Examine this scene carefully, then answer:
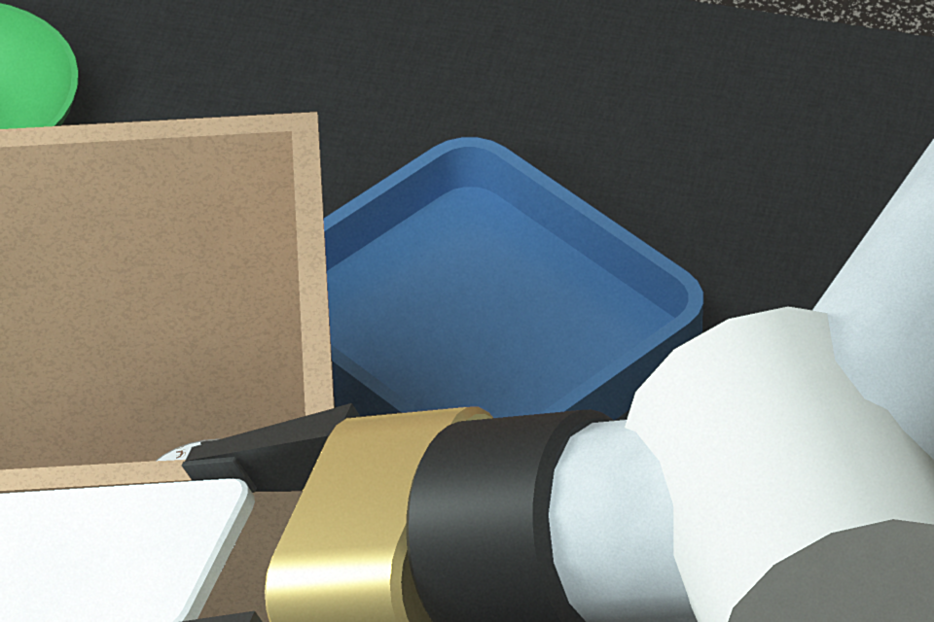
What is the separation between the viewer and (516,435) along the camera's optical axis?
4.230 feet

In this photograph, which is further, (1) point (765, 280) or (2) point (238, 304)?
(1) point (765, 280)

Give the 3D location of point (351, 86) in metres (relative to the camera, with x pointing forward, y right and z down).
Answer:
(2.018, -0.056, -0.109)

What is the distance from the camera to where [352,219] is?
6.281 ft

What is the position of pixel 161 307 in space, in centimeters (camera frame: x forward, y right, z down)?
(173.0, -12.7, -0.1)

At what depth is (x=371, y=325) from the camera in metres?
1.895

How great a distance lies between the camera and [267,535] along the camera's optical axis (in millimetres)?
1553

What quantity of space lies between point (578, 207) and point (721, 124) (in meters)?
0.116

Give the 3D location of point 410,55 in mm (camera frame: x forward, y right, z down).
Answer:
(2034, -28, -125)

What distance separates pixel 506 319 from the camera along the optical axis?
1.896 m

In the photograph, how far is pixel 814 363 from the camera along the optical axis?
124.7cm

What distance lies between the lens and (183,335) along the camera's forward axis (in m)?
1.742

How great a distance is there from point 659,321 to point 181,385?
248 millimetres

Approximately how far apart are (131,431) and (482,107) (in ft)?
1.017

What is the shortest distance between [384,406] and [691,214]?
0.673 ft

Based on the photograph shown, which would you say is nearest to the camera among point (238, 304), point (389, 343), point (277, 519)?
point (277, 519)

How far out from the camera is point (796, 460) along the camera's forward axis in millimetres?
1218

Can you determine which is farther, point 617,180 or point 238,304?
point 617,180

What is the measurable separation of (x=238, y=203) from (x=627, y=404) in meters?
0.246

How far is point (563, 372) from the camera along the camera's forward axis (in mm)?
1871

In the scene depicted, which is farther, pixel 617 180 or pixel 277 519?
pixel 617 180

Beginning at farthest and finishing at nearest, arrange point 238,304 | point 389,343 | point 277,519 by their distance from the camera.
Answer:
point 389,343, point 238,304, point 277,519

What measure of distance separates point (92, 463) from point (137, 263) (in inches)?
4.72
